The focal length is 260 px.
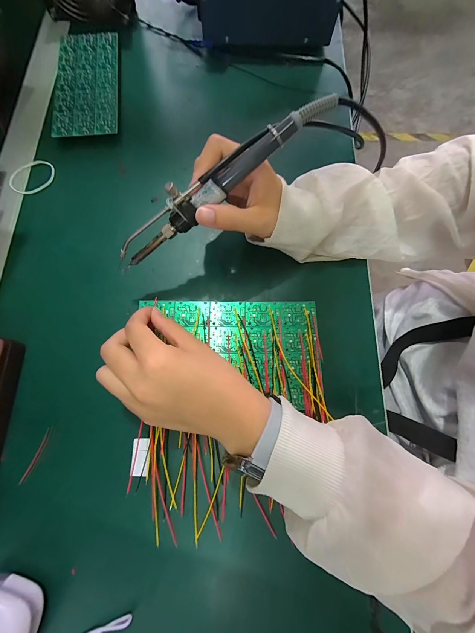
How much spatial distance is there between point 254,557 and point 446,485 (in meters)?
0.17

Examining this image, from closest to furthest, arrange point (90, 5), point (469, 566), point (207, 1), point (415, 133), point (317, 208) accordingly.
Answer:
point (469, 566) < point (317, 208) < point (207, 1) < point (90, 5) < point (415, 133)

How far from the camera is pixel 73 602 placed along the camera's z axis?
208mm

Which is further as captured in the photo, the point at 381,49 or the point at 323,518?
the point at 381,49

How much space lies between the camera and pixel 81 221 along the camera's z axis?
0.30 meters

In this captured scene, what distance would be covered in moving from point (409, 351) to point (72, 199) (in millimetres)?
451

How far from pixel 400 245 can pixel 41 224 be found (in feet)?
1.34

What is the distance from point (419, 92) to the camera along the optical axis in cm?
124.0

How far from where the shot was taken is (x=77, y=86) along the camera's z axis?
0.32 meters

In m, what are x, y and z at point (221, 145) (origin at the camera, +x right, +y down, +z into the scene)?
(-0.013, -0.130, 0.197)

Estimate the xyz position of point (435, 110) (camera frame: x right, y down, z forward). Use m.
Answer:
(0.906, -0.950, 1.208)

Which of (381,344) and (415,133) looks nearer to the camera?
(381,344)

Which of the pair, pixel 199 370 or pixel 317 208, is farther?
pixel 317 208

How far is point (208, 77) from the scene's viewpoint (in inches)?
13.72

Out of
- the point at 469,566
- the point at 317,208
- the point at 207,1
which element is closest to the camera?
the point at 469,566

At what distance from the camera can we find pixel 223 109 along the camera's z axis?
1.121 ft

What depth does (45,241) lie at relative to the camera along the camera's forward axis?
0.29 meters

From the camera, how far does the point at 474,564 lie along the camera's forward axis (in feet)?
0.56

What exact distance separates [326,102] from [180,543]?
0.36 metres

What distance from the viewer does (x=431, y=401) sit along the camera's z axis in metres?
0.29

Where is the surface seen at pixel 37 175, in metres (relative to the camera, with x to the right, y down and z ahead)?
(-0.242, -0.170, 0.305)

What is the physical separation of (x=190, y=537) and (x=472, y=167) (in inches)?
16.53

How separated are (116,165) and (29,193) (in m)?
0.10
